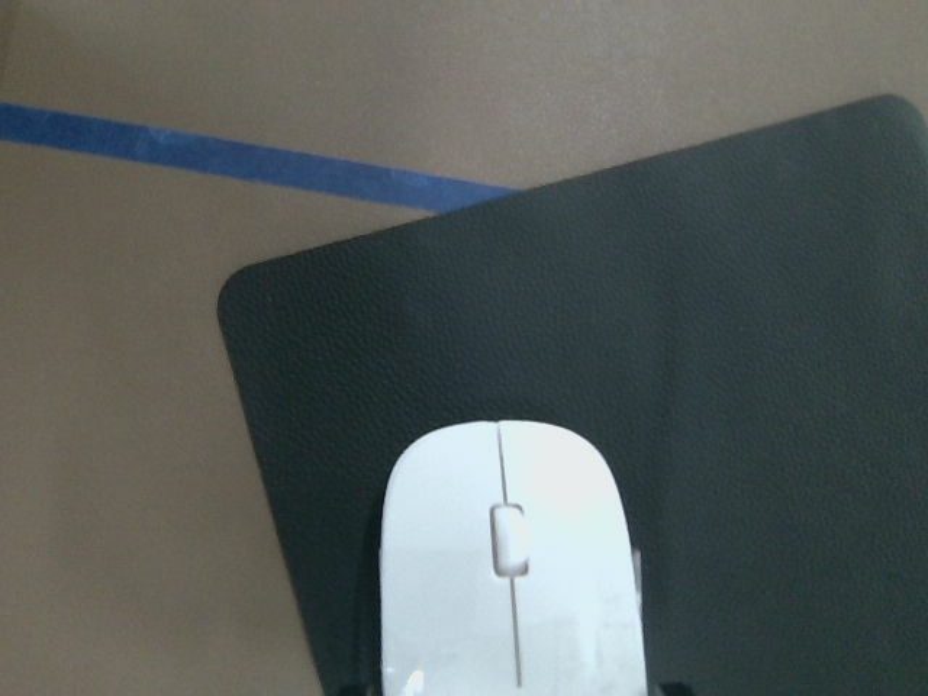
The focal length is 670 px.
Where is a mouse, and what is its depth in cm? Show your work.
Pixel: (511, 598)
Endpoints: (380, 558), (631, 558)
Span in pixels = 631 − 380 = 251 px
Real span ≈ 5.5 cm
Depth = focal length × real span ÷ span in pixels = 670 × 5.5 ÷ 251 = 14.7 cm
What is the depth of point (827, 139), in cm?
19.1
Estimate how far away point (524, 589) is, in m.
0.143
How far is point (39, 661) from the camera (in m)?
0.160
